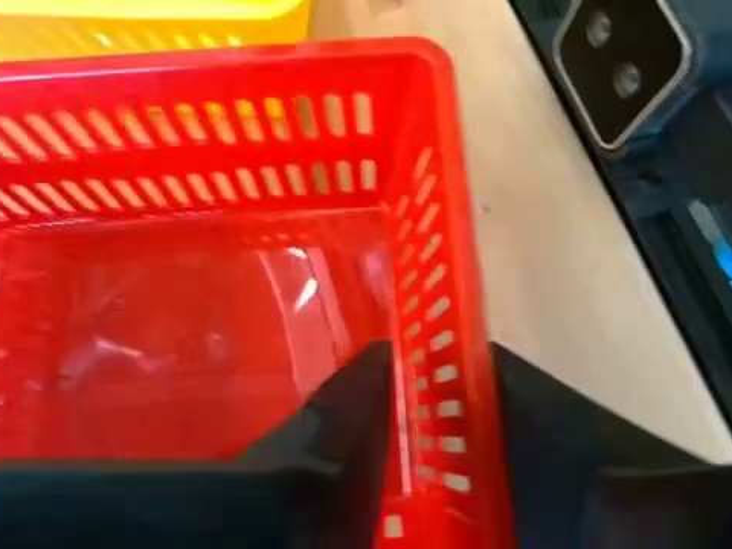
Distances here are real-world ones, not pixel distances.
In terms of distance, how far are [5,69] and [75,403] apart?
0.087 m

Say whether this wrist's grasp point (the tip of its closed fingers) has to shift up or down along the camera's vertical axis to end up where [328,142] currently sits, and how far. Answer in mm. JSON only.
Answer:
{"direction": "up", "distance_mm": 53}

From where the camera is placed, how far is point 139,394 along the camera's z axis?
14.2 centimetres

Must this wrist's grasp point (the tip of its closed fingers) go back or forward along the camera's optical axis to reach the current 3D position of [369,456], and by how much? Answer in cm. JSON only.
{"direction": "back", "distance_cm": 3.9}

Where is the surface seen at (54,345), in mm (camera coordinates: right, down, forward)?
(-89, 20, 147)

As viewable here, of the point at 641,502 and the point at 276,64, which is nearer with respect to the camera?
the point at 641,502

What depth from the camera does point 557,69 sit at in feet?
0.555

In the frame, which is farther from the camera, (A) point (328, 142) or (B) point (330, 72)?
(A) point (328, 142)

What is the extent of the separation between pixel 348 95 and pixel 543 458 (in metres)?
0.085

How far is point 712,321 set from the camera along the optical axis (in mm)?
140

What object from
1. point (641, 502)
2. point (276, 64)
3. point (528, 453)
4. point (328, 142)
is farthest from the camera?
point (328, 142)

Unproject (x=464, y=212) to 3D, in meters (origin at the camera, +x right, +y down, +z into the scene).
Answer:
(0.018, -0.011, 0.091)

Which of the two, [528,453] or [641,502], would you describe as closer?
[641,502]

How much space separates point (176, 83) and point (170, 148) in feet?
0.075

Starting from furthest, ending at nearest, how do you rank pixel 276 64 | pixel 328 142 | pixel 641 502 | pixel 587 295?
pixel 587 295
pixel 328 142
pixel 276 64
pixel 641 502

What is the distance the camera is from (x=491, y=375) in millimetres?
86

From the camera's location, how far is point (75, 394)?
14.3 centimetres

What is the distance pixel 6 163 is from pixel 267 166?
0.063 meters

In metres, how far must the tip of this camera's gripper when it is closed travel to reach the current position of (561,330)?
0.054

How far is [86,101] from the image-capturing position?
109 millimetres

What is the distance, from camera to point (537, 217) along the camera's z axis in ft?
0.505

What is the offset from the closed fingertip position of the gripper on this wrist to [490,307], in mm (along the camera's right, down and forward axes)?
(20, -10, 37)

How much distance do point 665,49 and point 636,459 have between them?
10.6 cm

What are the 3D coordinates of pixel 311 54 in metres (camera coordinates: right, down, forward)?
(-0.011, -0.045, 0.102)

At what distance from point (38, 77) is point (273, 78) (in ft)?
0.151

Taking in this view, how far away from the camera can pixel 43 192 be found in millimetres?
140

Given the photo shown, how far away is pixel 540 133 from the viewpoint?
16.3cm
